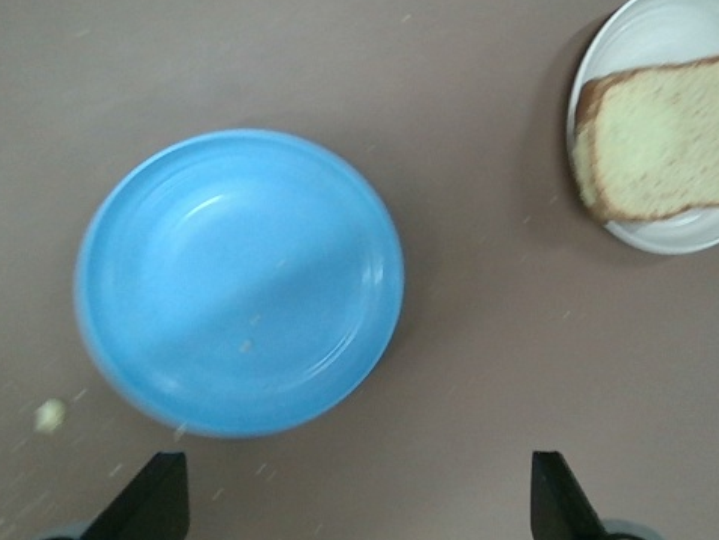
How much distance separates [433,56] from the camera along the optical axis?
1.262 ft

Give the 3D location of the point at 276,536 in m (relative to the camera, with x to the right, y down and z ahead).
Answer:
(-0.061, 0.198, 0.448)

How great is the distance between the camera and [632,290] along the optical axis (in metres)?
0.454

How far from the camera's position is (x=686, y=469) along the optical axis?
507mm

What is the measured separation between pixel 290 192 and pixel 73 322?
16.2cm

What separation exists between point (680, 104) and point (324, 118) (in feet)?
0.822

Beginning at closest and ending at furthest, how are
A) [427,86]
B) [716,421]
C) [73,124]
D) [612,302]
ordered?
[73,124]
[427,86]
[612,302]
[716,421]

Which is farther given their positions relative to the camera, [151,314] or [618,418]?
[618,418]

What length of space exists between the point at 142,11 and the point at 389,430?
32.9 cm

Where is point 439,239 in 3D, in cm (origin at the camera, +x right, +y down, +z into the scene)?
(5.8, -2.2, 41.6)

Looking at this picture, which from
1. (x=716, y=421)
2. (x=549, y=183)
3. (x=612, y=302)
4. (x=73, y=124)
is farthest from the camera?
(x=716, y=421)

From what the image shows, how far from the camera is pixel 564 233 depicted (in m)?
0.432

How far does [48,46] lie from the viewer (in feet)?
1.133

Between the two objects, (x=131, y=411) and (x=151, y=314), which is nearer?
(x=151, y=314)

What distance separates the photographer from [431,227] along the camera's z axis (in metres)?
0.413

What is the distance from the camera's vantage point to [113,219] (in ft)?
1.167

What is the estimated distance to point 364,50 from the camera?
37.6cm

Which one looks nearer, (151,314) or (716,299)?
(151,314)

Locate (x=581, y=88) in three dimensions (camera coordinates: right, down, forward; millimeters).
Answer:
(152, -125, 386)

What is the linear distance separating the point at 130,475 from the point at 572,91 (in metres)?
0.403

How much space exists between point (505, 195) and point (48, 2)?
12.29 inches

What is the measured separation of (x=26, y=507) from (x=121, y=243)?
0.195m

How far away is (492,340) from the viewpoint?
0.442 meters
